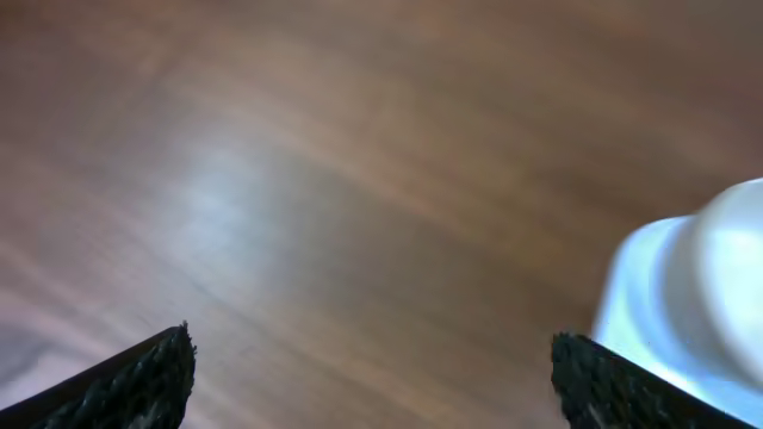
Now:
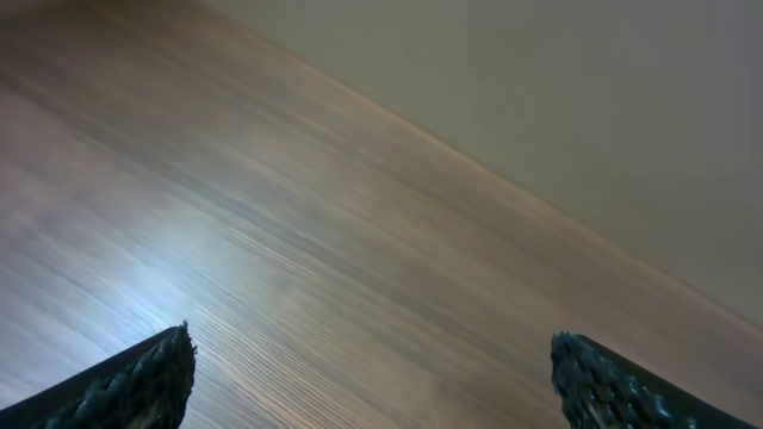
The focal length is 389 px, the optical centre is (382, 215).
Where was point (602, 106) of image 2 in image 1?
out of view
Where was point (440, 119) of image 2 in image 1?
out of view
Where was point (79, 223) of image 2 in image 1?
[183, 65]
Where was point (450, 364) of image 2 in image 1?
[531, 157]
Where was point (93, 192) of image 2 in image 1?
[185, 36]
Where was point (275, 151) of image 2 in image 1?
out of view
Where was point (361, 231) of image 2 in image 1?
[435, 49]
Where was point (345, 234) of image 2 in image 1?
[420, 53]
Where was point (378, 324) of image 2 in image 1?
[464, 129]
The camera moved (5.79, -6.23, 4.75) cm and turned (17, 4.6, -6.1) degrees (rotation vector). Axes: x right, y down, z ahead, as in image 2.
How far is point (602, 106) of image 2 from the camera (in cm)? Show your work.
In image 1: out of view, so can't triangulate
Depth by eye ≈ 39.6 cm
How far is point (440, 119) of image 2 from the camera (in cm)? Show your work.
In image 1: out of view, so can't triangulate
Depth by eye ≈ 50.4 cm
